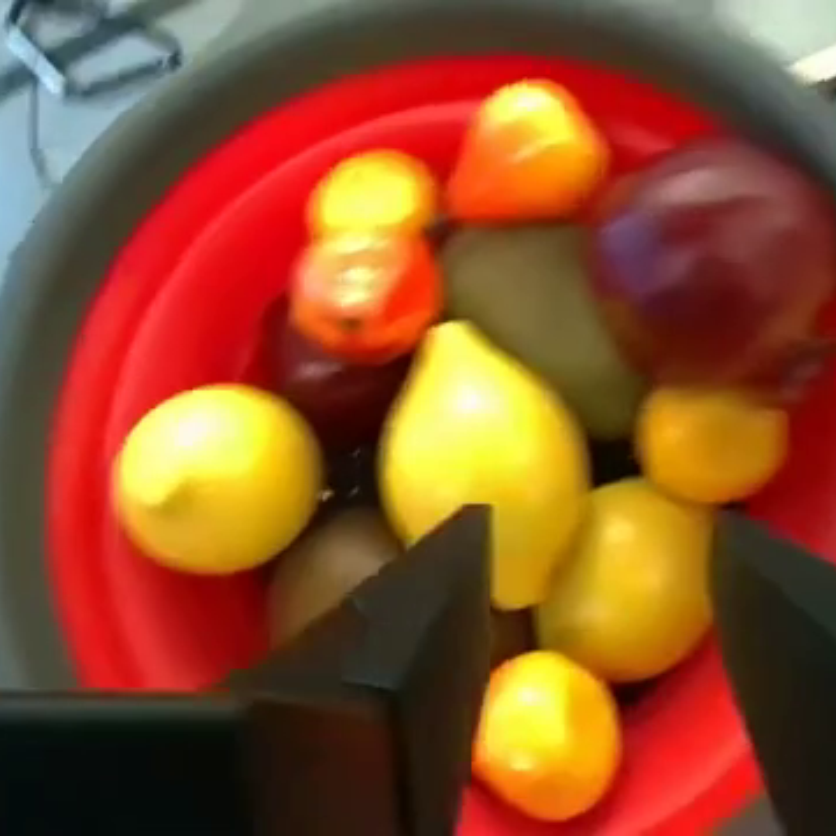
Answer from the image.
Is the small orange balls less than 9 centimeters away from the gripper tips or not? Yes
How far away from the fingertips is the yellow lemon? 9.0 centimeters
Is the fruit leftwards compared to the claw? Yes
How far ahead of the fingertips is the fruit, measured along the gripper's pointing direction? 4.7 centimeters
